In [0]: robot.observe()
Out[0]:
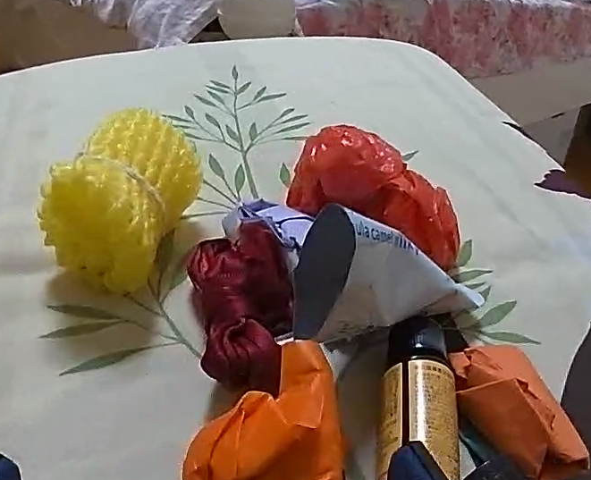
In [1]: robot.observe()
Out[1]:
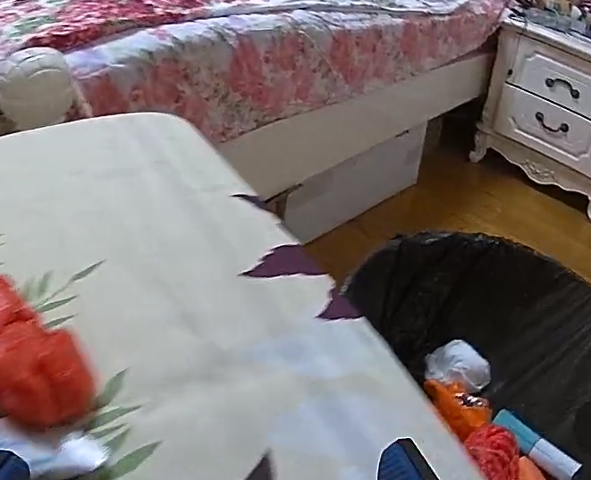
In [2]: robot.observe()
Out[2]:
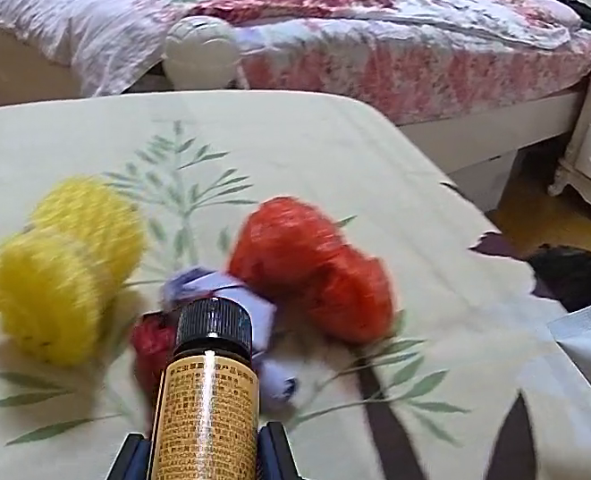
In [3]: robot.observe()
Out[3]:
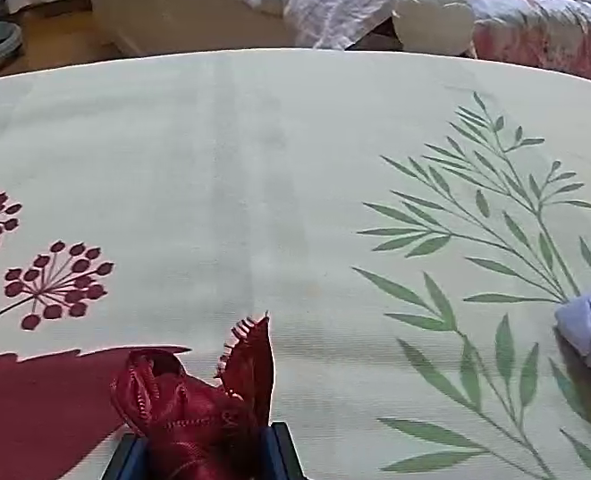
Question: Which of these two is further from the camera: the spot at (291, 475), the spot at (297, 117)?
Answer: The spot at (297, 117).

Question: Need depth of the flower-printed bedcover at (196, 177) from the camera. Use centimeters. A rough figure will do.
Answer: Approximately 23 centimeters.

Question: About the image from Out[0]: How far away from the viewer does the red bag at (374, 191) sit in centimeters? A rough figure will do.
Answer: Approximately 21 centimeters.

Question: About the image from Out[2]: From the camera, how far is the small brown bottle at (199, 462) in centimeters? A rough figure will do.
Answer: Approximately 10 centimeters.

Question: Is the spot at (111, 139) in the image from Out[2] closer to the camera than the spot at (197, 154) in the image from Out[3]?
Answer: No.

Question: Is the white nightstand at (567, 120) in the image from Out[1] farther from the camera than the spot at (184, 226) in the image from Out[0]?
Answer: Yes.

